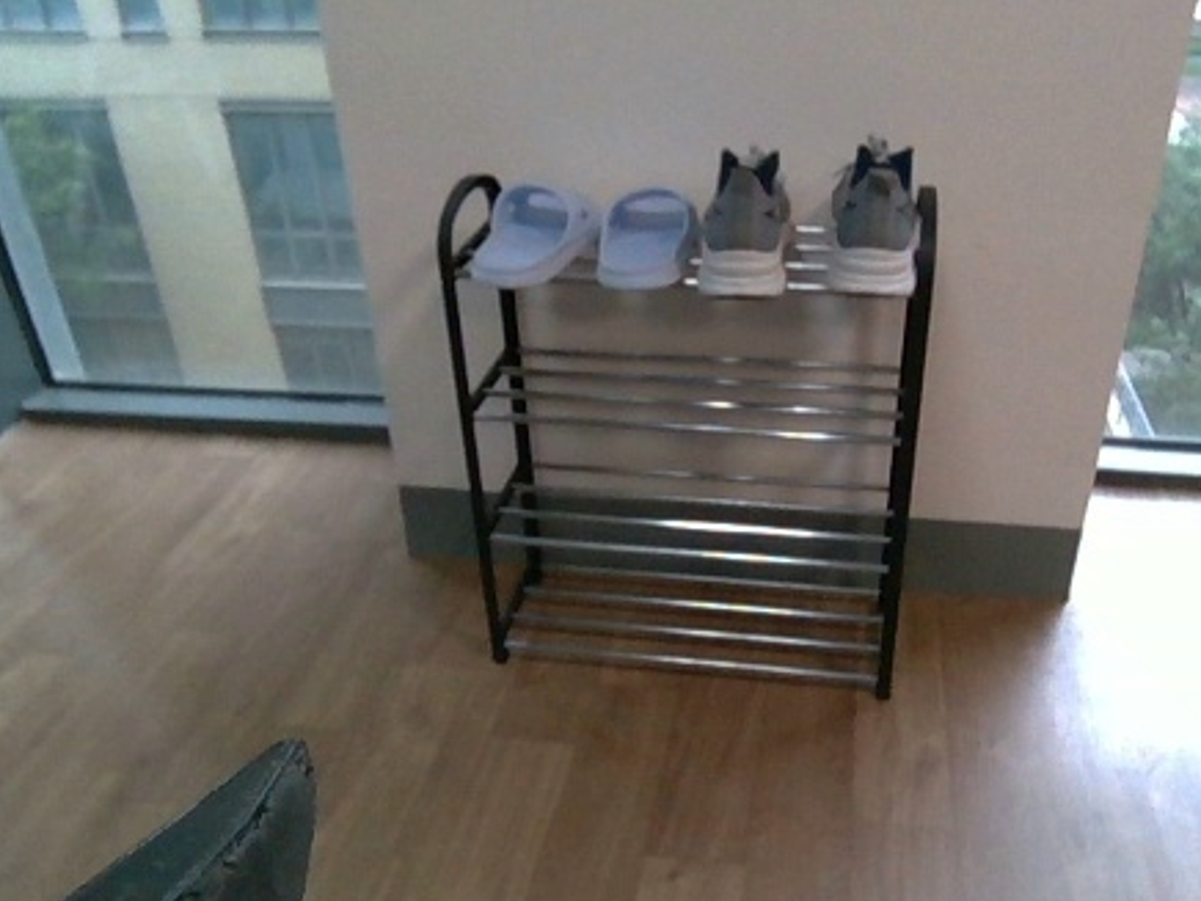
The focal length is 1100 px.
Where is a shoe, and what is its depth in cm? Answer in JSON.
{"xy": [750, 210], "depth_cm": 102.7}
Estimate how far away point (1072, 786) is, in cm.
116.2
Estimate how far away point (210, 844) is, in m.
0.082
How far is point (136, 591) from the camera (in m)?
1.537
